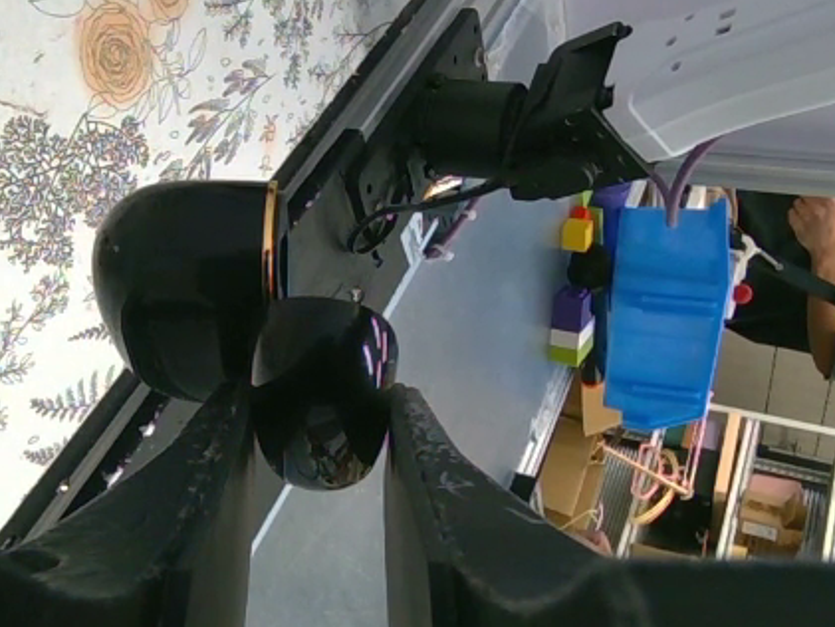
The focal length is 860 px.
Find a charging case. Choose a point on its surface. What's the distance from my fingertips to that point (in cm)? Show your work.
Where the fingertips would meet: at (316, 402), depth ≈ 14.9 cm
Charging case: at (179, 286), depth ≈ 14.6 cm
Forward = object depth - fingertip depth = 14.6 - 14.9 = -0.3 cm
Right of the fingertips ≈ -2.3 cm
Down from the fingertips ≈ -2.0 cm
Total distance = √(forward² + right² + down²) = √((-0.3)² + (-2.3)² + (-2.0)²) = 3.1 cm
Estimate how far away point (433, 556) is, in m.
0.077
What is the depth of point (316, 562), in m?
0.538
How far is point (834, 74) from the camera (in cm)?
38.1
